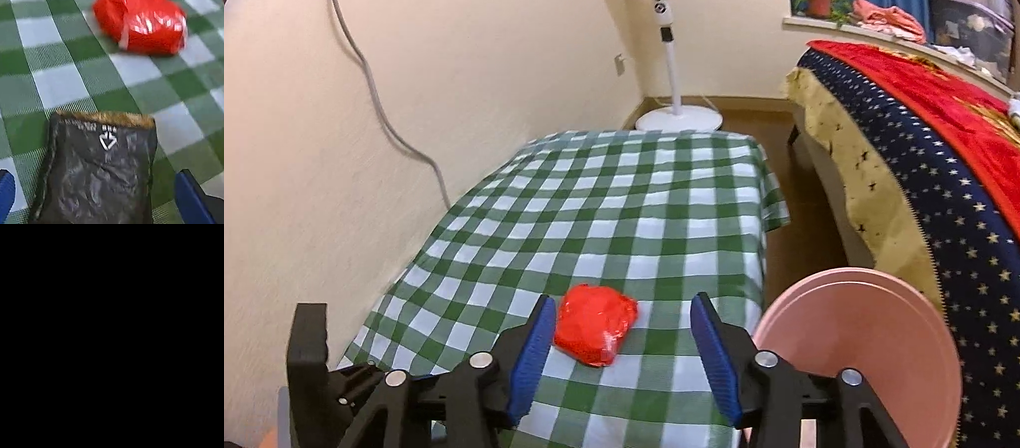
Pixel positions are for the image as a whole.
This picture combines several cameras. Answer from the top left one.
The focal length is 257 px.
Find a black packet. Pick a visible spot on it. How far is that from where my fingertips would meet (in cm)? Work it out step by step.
Where the fingertips would meet: pixel (94, 172), depth ≈ 13.1 cm
Black packet: pixel (95, 181), depth ≈ 13.2 cm
Ahead = object depth - fingertip depth = 13.2 - 13.1 = 0.1 cm
Right of the fingertips ≈ 0.0 cm
Down from the fingertips ≈ 0.6 cm
Distance = √(ahead² + right² + down²) = √(0.1² + 0.0² + 0.6²) = 0.6 cm
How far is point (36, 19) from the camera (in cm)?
20.4
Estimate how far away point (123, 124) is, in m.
0.15
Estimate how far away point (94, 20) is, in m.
0.21
